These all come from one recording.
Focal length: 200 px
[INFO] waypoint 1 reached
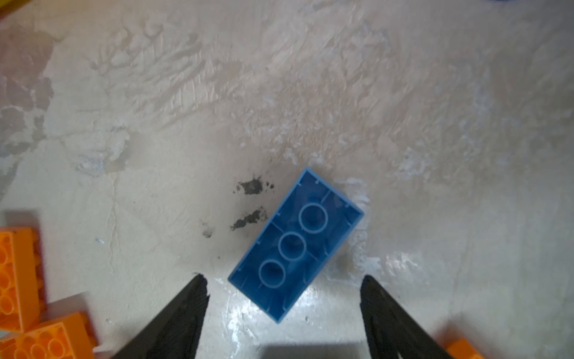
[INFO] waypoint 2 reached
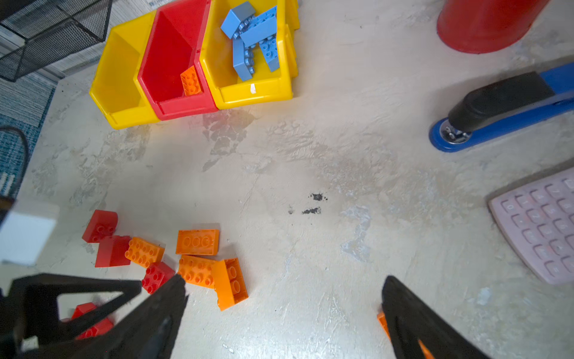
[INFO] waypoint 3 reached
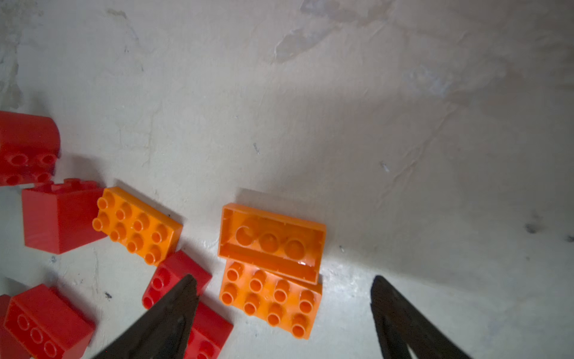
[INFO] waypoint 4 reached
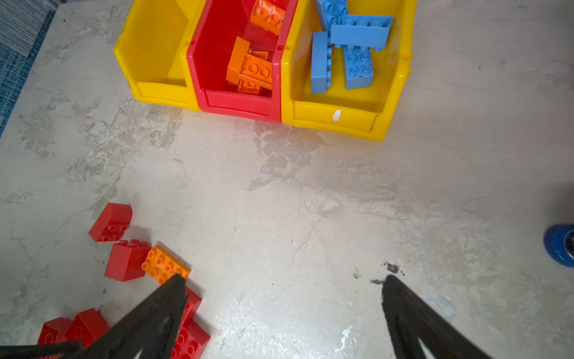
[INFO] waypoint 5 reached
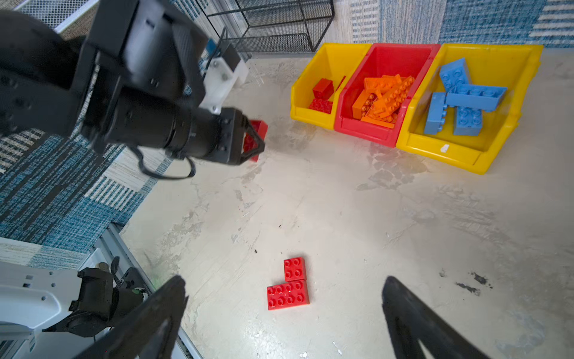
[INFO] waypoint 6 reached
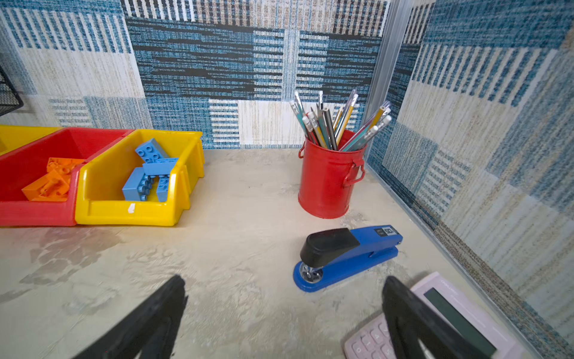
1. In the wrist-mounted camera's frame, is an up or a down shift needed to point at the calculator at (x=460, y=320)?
down
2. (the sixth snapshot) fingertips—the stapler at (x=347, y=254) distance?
15.9 cm
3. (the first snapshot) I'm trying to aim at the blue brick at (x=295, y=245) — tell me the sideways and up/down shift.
right by 0.7 cm, then up by 1.1 cm
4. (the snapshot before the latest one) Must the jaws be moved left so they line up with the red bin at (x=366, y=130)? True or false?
false
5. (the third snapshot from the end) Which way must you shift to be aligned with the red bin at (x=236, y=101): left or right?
left
